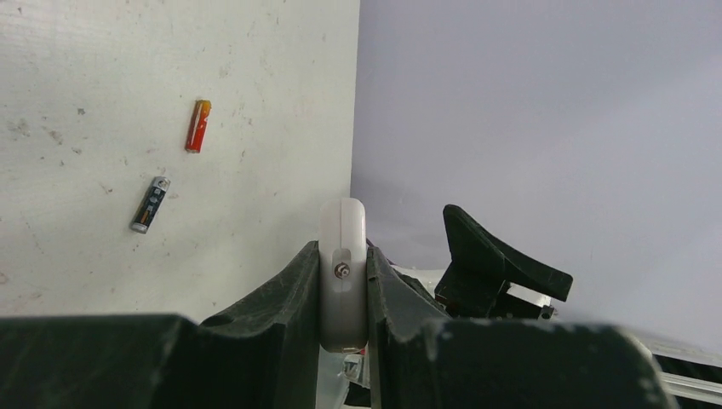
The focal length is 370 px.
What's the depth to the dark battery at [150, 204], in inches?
approximately 10.1 in
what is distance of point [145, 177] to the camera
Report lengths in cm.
approximately 25.6 cm
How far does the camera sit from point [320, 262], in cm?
approximately 12.2 cm
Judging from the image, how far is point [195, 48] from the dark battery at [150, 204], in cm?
approximately 12.8 cm
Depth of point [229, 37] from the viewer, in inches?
approximately 12.8 in
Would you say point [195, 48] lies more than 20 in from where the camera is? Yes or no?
no
